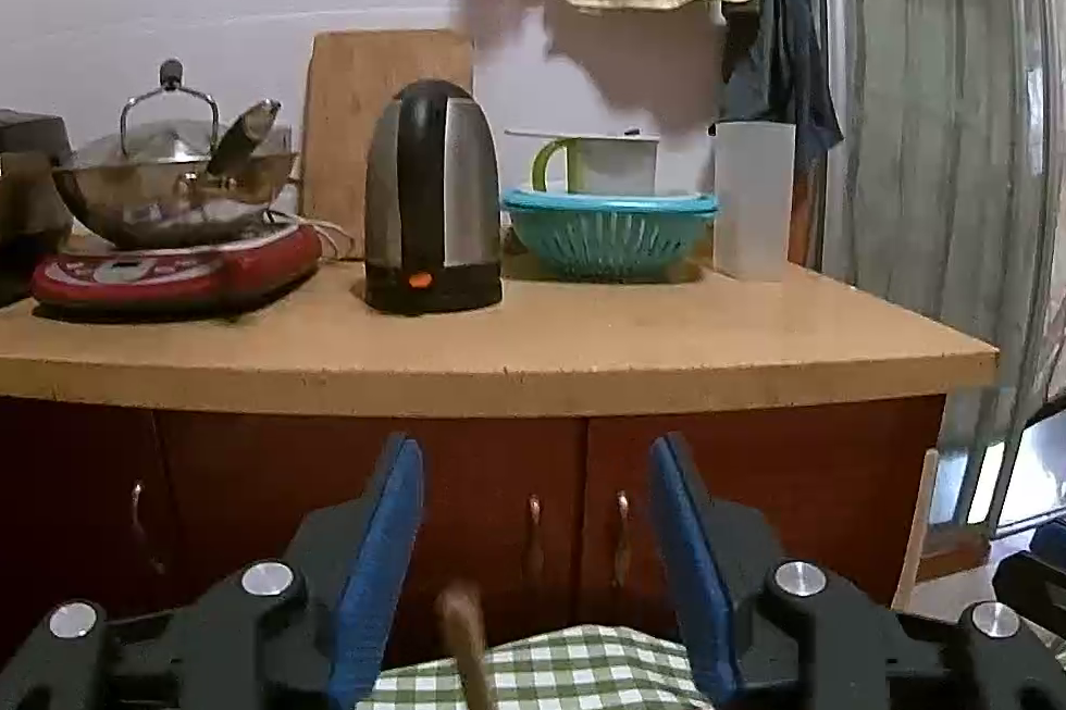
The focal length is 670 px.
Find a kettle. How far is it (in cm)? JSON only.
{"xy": [431, 215], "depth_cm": 64.4}
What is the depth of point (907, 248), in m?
1.421
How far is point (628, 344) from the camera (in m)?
0.578
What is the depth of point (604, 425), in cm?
53.5
